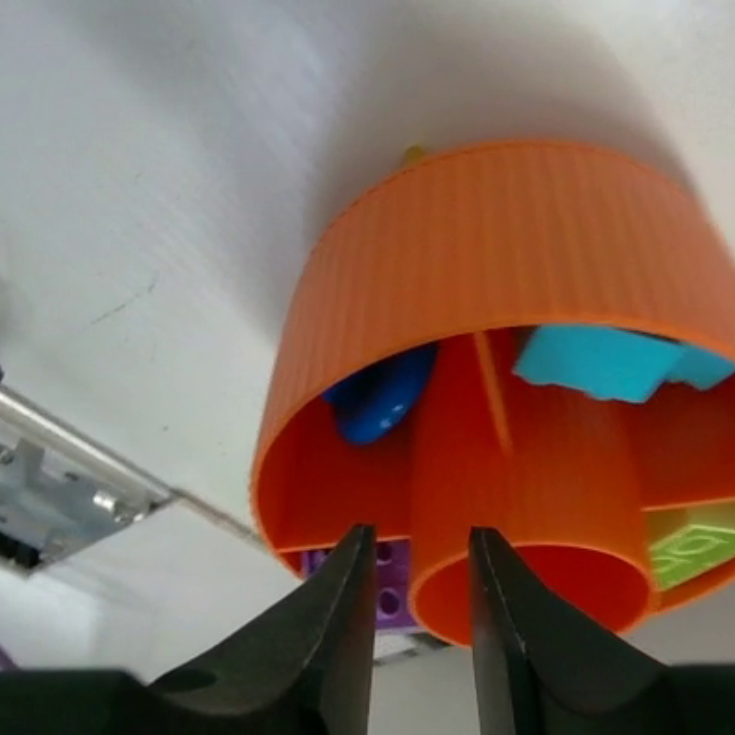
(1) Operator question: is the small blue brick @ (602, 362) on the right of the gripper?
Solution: Yes.
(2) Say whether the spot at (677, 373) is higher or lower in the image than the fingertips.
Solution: Higher.
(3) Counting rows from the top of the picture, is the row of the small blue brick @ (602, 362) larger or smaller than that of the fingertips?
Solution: Smaller.
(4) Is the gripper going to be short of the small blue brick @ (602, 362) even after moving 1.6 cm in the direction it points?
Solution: Yes.
